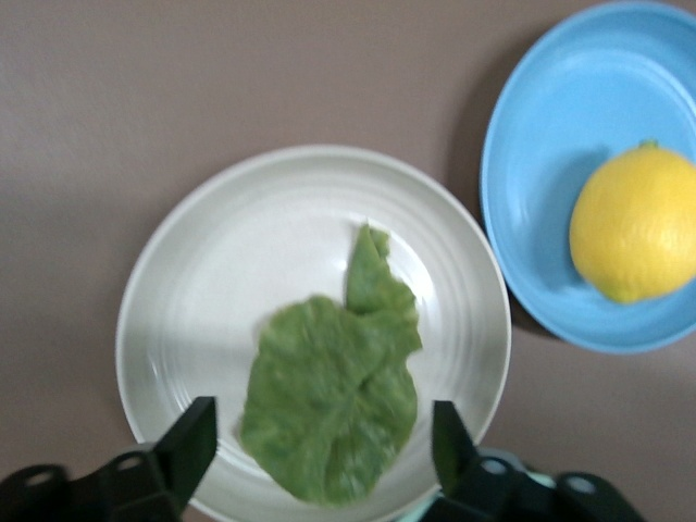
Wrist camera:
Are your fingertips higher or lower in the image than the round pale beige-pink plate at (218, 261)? Lower.
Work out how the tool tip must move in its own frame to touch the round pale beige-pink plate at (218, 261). Left 2.2 inches; up 2.4 inches; forward 1.9 inches.
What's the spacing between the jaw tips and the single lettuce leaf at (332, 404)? 2.3 inches.
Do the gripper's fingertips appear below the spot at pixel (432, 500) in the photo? No.
